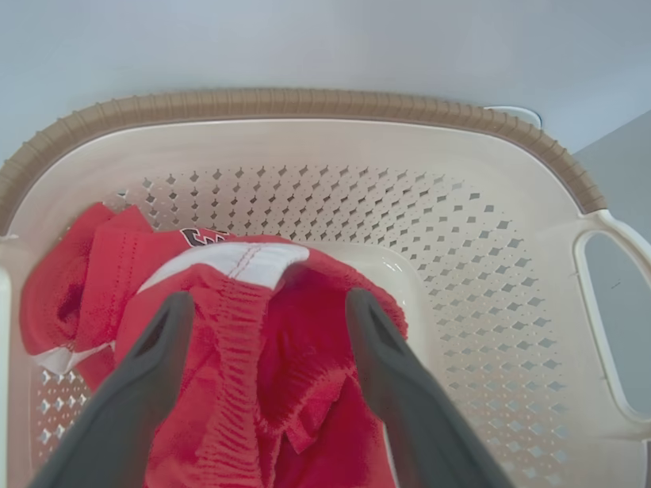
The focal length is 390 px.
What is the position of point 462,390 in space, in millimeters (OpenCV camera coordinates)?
(103, 112, 303)

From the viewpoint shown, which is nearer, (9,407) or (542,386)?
(9,407)

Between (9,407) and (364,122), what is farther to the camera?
(364,122)

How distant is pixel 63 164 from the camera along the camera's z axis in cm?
15.9

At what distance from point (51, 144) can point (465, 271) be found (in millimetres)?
284

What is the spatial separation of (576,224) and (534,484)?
15.5cm

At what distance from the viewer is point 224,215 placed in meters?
0.272

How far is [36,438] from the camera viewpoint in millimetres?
135

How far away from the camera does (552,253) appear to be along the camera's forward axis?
263 mm

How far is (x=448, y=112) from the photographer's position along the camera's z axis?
22.0 centimetres

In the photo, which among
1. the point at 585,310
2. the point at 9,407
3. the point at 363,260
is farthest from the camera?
the point at 363,260

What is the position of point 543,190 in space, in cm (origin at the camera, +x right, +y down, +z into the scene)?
(12.9, -3.2, 25.1)

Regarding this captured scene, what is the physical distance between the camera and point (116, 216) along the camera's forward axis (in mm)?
186

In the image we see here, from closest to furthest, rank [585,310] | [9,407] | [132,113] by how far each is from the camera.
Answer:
[9,407] → [132,113] → [585,310]

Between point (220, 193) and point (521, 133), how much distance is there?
18.0 centimetres

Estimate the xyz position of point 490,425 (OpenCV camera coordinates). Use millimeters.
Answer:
(113, 125, 275)

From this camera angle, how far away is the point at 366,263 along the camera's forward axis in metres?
0.344

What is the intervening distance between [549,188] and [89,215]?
0.259 m

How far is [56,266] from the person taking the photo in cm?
16.3

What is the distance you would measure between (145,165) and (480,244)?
0.766 ft

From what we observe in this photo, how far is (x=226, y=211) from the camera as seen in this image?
0.268 m

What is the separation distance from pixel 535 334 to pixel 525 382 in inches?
1.26

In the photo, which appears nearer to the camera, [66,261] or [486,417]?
[66,261]
